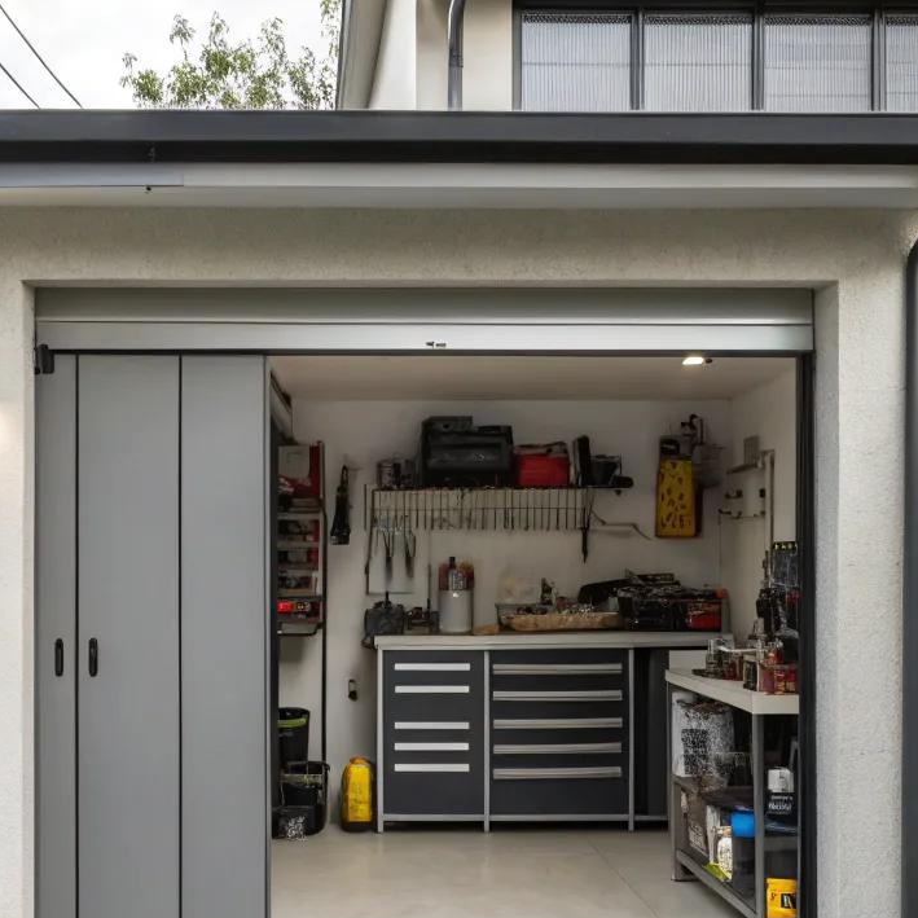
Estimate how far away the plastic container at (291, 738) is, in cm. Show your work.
Opposite edges: (294, 707), (291, 770)
Real size ≈ 37.6 cm
Size in the image = √((294 − 291)² + (770 − 707)²) = 63 px
Focal length ≈ 1200 px
Depth = focal length × real size ÷ size in the image = 1200 × 37.6 ÷ 63 = 716.2 cm
